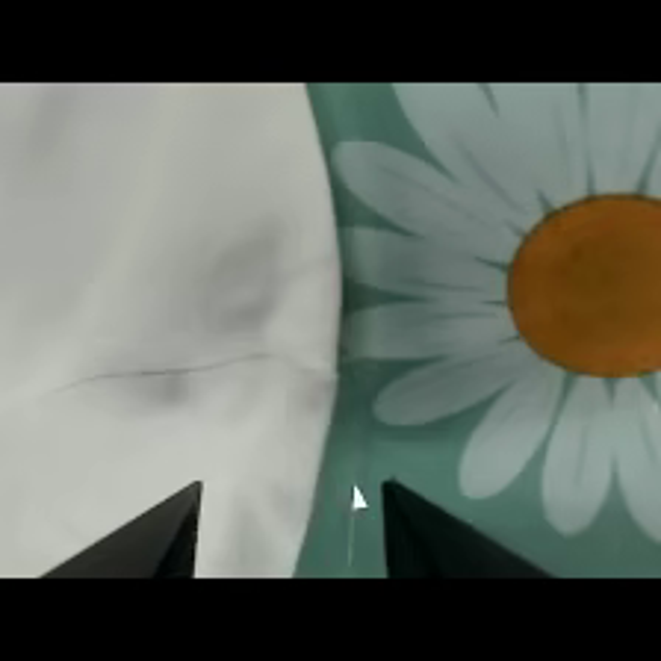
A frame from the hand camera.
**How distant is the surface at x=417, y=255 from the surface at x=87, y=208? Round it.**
9 centimetres

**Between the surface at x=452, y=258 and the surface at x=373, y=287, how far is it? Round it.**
2 centimetres

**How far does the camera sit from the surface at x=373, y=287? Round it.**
17 centimetres

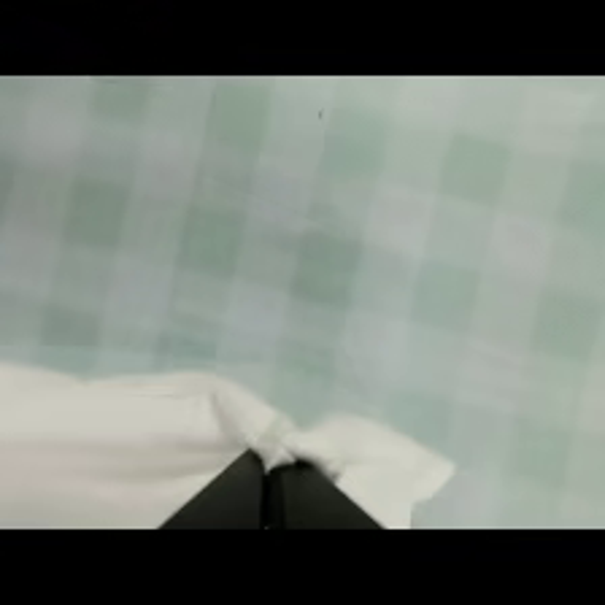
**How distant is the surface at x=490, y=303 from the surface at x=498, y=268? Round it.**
2 centimetres

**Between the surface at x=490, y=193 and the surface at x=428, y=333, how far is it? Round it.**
10 centimetres

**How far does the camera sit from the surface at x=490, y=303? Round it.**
40 centimetres

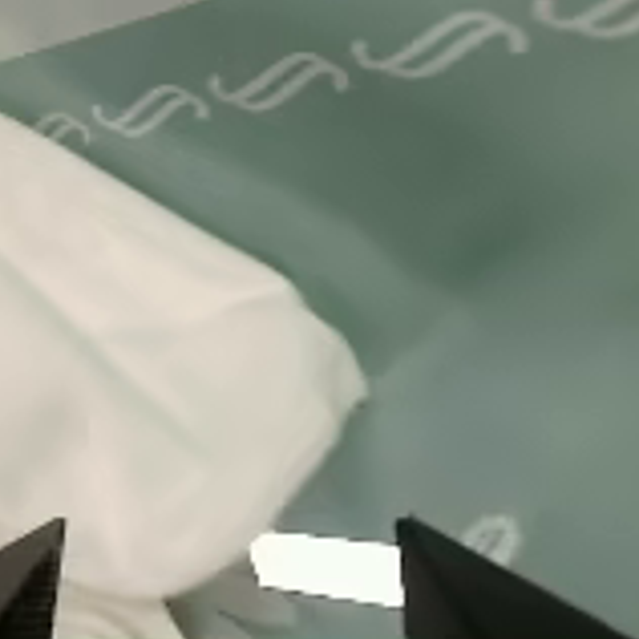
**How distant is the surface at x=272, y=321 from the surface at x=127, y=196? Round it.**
5 centimetres

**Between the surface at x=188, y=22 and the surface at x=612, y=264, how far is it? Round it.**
10 centimetres

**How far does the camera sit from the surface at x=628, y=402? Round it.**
18 centimetres

